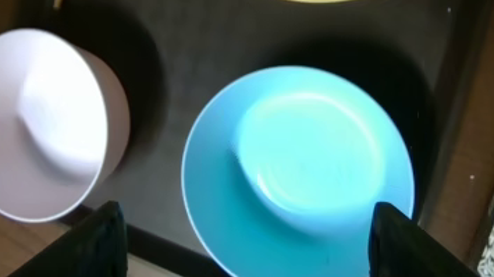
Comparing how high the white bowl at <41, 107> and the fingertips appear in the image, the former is higher.
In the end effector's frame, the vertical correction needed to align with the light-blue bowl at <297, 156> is 83 millimetres down.
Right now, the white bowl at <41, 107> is 274 millimetres from the gripper tips.
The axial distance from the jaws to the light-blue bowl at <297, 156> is 152 millimetres.
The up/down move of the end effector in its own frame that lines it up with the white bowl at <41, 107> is 85 millimetres down.
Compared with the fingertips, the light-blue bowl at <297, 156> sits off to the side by 32 millimetres to the right.
